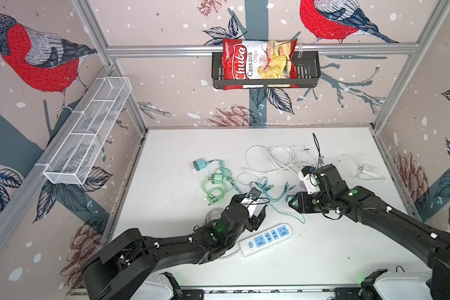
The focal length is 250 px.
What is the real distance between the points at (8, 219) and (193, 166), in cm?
61.7
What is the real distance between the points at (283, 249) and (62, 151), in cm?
75.0
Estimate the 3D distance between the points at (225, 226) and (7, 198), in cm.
52.2
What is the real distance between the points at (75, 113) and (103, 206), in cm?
37.8
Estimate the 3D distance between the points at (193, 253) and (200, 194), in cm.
43.6
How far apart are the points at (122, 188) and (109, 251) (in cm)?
68.9
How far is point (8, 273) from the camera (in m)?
0.579
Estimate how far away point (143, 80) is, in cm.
108.7
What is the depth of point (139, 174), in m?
1.080
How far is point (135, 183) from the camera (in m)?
1.067
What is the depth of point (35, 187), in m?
0.608
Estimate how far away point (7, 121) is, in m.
0.589
